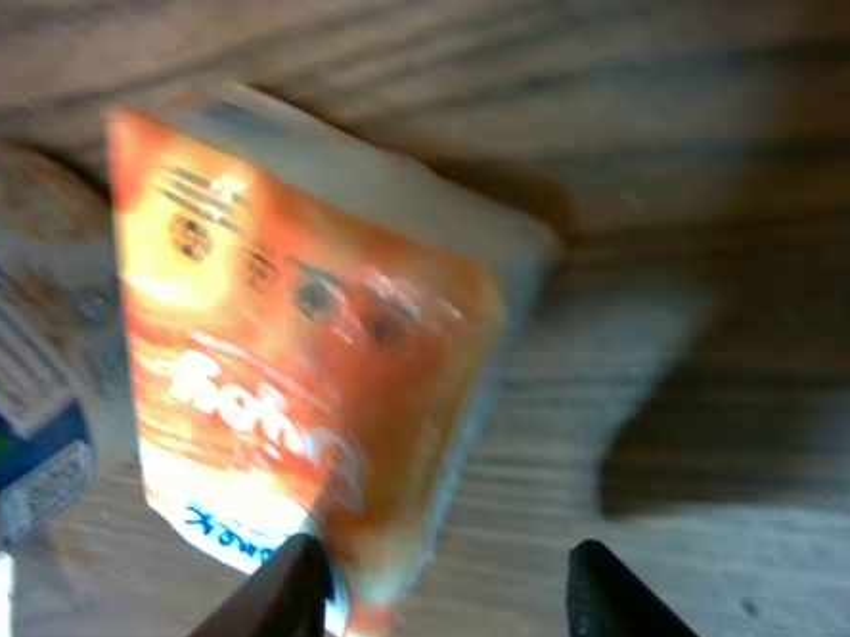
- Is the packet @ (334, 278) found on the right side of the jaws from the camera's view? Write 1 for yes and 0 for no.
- 0
